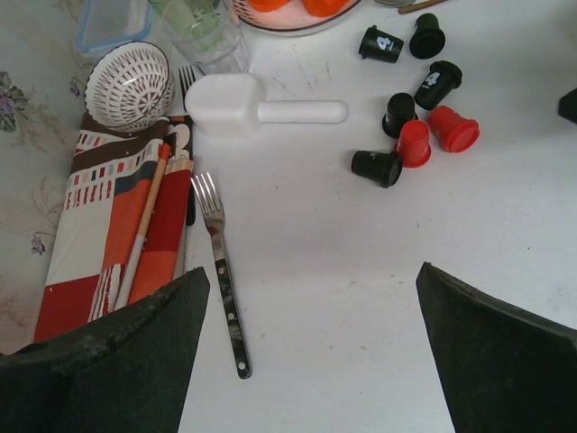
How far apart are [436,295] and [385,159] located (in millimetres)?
236

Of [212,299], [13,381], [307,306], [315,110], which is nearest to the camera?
[13,381]

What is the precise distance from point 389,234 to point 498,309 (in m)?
0.262

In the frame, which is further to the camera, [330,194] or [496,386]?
[330,194]

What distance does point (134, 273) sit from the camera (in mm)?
363

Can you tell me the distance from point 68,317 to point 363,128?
0.376 meters

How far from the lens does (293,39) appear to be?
1.479 ft

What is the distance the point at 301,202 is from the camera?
0.374 metres

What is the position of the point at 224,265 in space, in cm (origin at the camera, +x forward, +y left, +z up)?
(35.9, 6.6, -4.8)

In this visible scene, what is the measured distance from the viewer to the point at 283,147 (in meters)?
0.401

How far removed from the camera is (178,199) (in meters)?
0.382

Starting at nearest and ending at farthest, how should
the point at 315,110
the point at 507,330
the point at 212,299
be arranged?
1. the point at 507,330
2. the point at 212,299
3. the point at 315,110

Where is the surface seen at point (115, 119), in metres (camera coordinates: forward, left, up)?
(0.433, 0.214, 0.122)

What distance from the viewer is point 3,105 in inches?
15.38

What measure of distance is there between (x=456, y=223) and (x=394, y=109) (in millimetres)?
123

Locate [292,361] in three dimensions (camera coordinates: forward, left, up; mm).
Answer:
(325, -3, -132)

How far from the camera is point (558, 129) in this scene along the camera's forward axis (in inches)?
13.28

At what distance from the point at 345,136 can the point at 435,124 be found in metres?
0.092

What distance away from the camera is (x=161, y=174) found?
0.400 m

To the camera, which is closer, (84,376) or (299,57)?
(84,376)

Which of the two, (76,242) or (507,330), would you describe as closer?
(507,330)

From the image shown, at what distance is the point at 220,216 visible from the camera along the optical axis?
388mm

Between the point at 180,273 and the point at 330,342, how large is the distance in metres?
0.169
